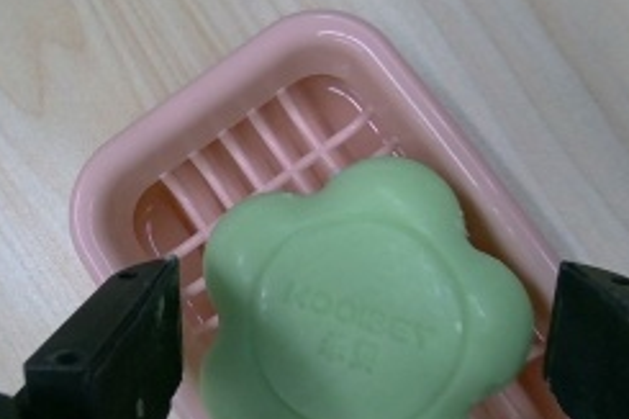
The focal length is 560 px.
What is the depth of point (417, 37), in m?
0.155
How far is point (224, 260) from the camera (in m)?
0.103
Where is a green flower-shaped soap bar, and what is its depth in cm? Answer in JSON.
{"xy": [376, 320], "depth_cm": 9.8}
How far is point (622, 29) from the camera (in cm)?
15.1
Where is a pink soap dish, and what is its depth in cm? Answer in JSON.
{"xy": [311, 104], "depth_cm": 13.5}
